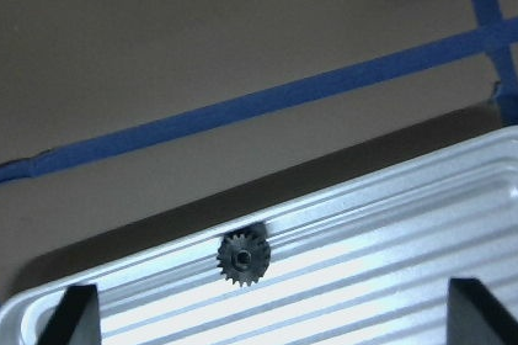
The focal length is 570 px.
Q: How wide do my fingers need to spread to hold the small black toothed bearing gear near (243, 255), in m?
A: It measures about 0.021 metres.
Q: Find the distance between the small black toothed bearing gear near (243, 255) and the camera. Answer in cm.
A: I'd say 23.3 centimetres.
